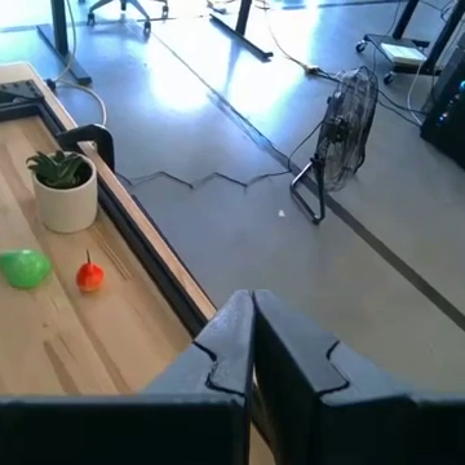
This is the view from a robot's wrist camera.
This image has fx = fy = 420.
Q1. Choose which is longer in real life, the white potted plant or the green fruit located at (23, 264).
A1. the white potted plant

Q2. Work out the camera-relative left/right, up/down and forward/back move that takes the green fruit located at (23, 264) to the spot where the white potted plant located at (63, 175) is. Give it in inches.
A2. 1.4 inches right, then 4.1 inches up, then 1.1 inches forward

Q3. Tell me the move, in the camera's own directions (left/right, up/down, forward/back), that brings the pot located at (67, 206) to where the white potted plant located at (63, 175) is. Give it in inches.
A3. 0.1 inches left, then 1.5 inches up, then 0.1 inches back

